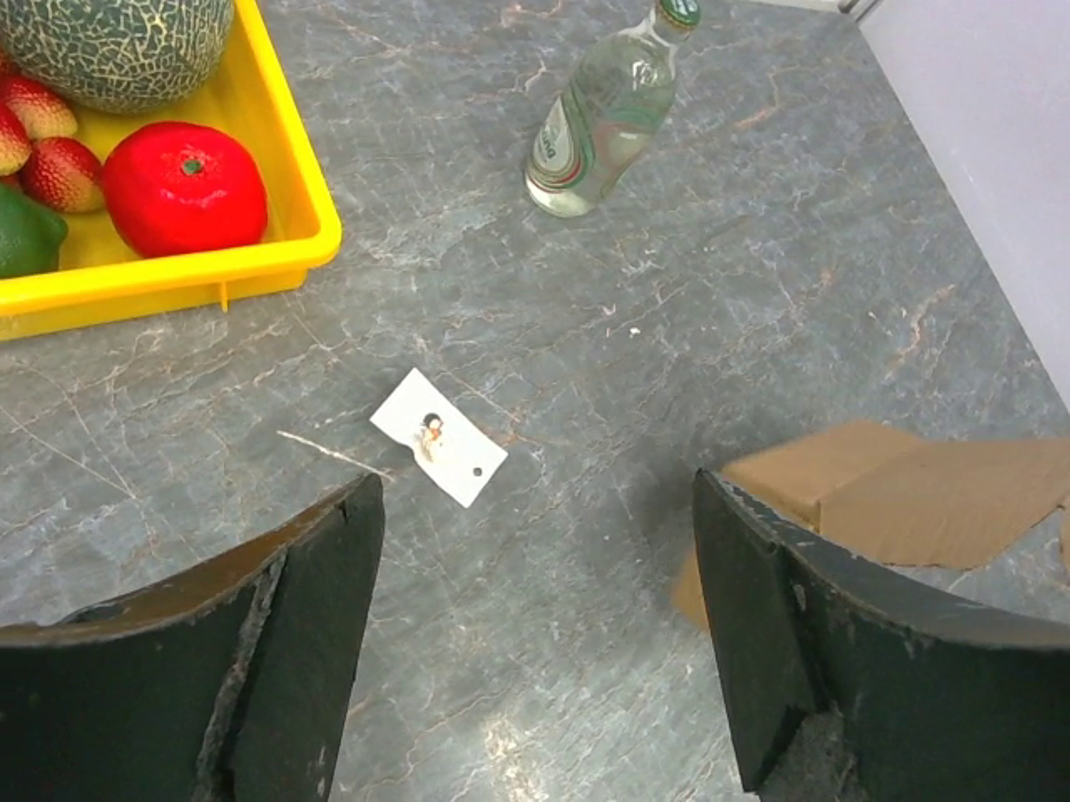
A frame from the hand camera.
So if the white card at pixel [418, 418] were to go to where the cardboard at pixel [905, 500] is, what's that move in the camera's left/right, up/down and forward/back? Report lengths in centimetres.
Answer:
right by 22.7 cm, down by 3.2 cm and back by 11.2 cm
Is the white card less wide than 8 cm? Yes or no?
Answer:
yes
